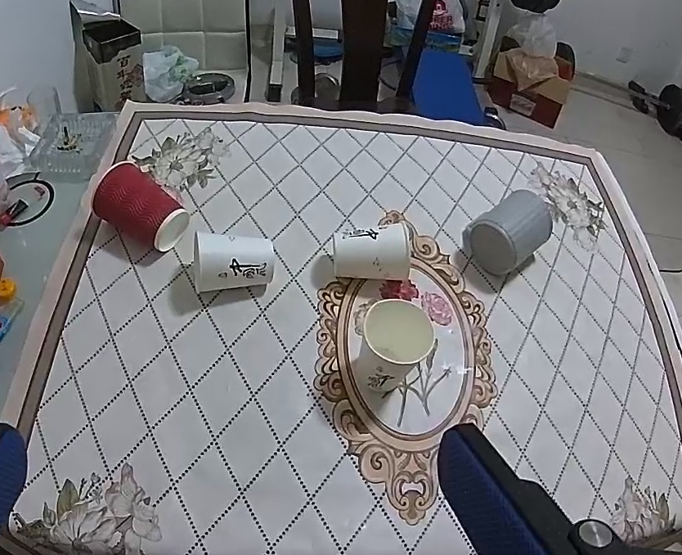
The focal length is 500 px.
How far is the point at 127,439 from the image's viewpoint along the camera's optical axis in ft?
1.535

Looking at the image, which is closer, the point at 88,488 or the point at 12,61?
the point at 88,488

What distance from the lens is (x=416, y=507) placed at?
473 millimetres

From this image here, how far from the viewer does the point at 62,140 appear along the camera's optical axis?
69.8 centimetres

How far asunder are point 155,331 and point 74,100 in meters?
0.900

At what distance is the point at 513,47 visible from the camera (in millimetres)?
2180

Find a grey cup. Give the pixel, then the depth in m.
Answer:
(509, 231), 0.621 m

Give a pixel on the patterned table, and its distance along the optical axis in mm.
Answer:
[226, 462], 473 mm

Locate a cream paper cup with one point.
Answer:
[394, 345]

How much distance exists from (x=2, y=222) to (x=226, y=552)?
0.556 meters

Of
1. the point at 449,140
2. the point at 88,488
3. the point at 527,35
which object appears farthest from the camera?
the point at 527,35

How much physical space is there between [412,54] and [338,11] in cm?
116.7

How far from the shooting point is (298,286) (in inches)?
24.27

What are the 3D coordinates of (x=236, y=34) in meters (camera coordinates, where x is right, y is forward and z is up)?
(-0.288, 1.388, 0.742)

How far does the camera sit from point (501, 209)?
0.646 m

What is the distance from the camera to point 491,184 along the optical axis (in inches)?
31.01

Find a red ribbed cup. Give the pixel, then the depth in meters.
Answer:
(140, 205), 0.577 meters

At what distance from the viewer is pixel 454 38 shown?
2064 mm

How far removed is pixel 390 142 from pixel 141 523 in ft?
2.182

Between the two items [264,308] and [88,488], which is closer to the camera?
[88,488]

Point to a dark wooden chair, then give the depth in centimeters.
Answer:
[363, 11], 126.3 centimeters

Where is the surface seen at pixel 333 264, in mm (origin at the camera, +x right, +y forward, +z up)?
(-10, 643, 16)
